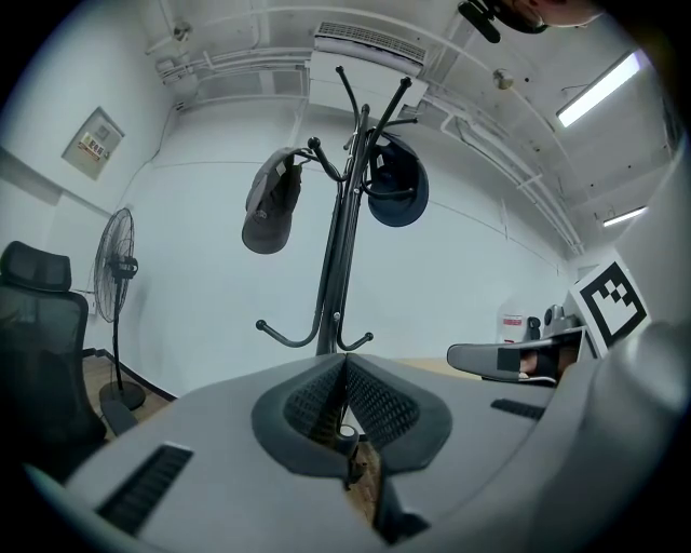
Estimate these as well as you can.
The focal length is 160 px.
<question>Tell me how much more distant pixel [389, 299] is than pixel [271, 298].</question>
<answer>Roughly 0.17 metres.</answer>
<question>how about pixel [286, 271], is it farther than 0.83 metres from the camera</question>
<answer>yes</answer>
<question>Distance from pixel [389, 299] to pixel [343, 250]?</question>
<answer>Estimated: 1.02 metres.</answer>
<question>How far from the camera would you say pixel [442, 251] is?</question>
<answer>Its depth is about 1.39 metres.</answer>
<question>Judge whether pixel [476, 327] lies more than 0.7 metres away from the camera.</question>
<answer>yes</answer>
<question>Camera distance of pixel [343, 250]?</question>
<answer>Estimated at 0.30 metres.</answer>
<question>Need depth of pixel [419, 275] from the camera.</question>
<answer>The camera is 1.30 metres from pixel [419, 275].</answer>
